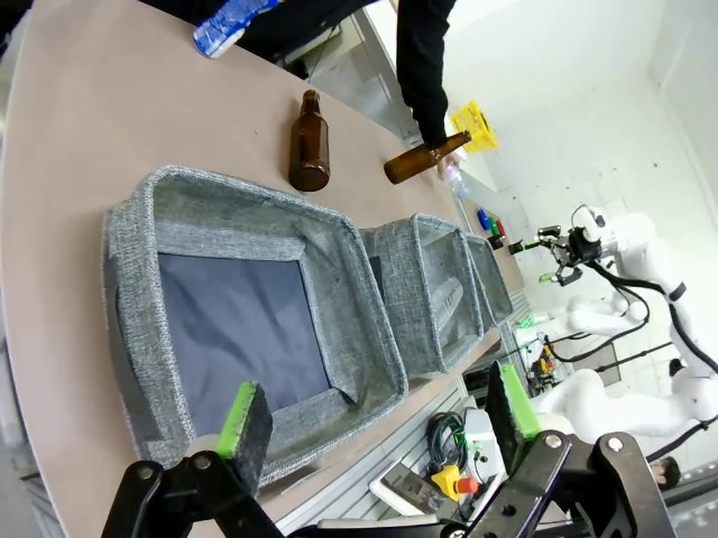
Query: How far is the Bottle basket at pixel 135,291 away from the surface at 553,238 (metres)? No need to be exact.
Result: 0.94m
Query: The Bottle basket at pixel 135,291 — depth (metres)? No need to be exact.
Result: 0.24m
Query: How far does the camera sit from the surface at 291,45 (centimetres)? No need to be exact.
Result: 62cm
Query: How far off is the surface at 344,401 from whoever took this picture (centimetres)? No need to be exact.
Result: 45cm
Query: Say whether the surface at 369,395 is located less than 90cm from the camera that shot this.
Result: Yes
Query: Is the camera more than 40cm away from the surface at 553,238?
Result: Yes
